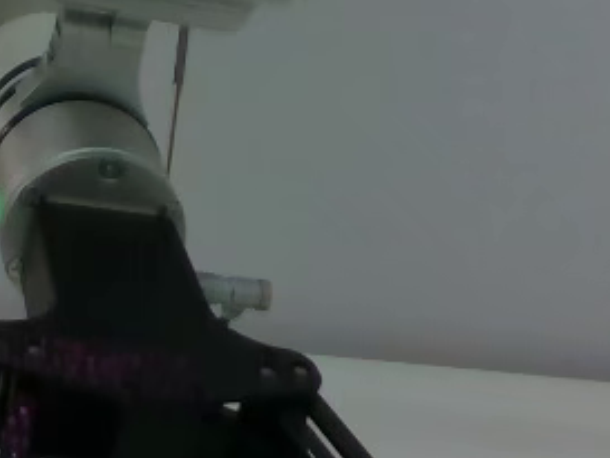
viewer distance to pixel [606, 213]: 0.873 meters
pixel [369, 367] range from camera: 0.846 meters
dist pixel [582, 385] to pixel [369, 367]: 0.141 meters
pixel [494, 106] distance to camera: 0.833 meters
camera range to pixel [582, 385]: 0.886 meters
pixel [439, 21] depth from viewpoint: 0.806 meters
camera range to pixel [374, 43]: 0.803 meters
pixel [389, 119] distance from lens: 0.822 meters
